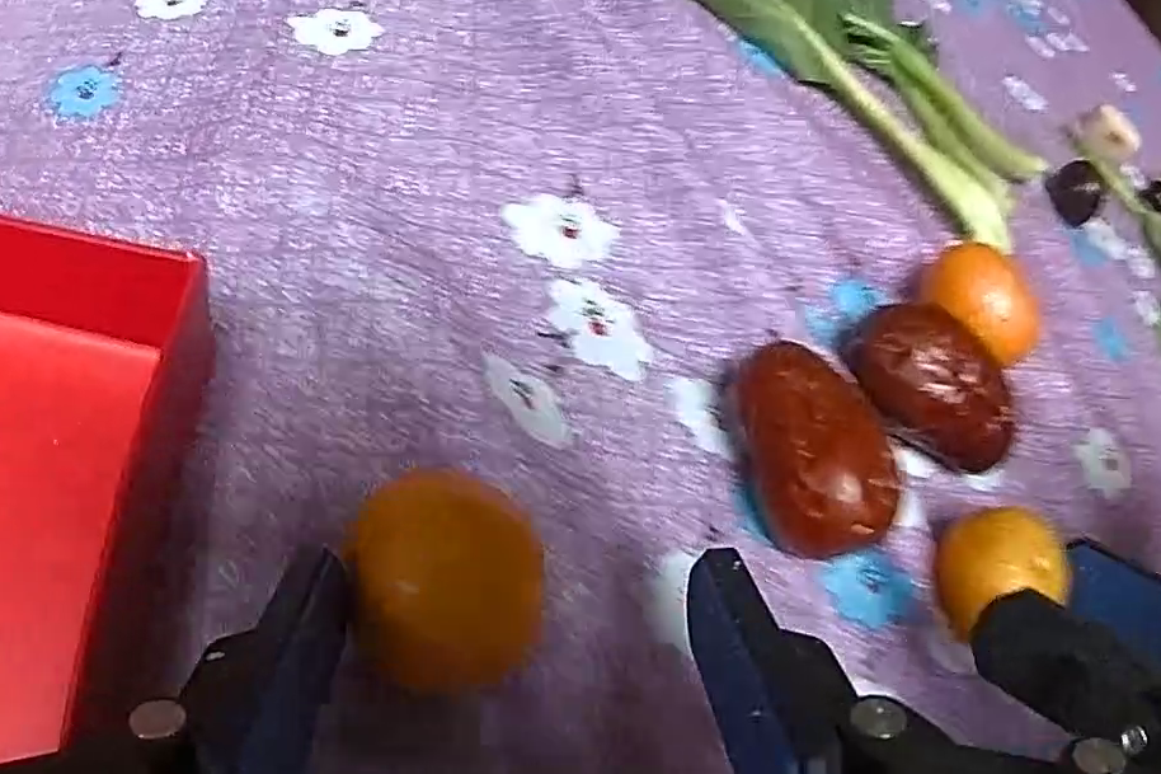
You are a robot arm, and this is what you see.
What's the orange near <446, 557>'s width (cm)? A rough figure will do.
roughly 3cm
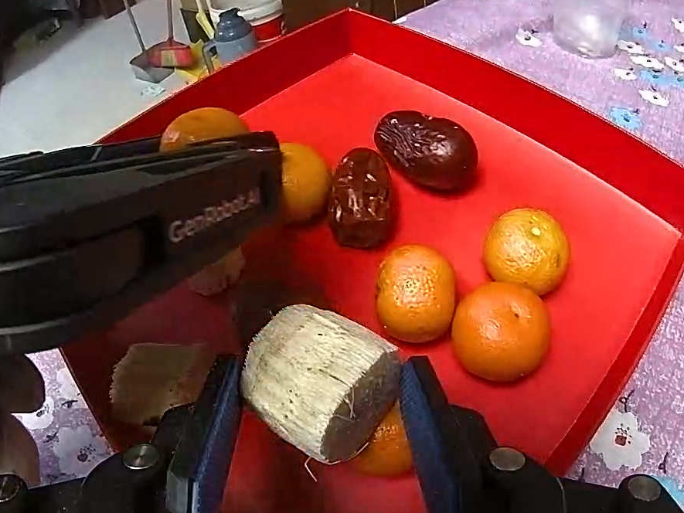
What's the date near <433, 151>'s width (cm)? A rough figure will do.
roughly 3cm
